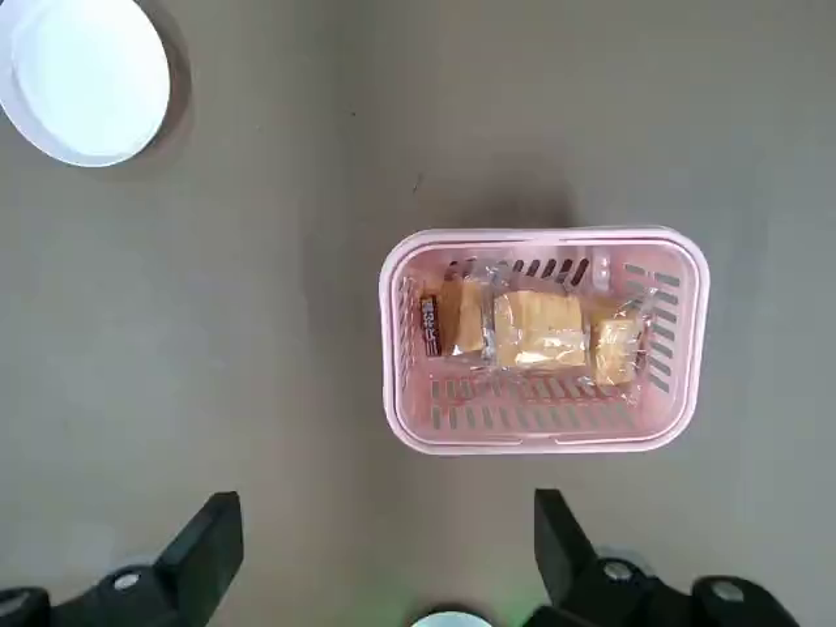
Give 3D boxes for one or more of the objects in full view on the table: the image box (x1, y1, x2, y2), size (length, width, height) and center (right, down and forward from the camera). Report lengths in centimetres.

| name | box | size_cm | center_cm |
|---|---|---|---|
| pink plastic basket | [379, 227, 709, 455] | [26.1, 19.6, 16.7] | [10.4, 1.2, 49.3] |

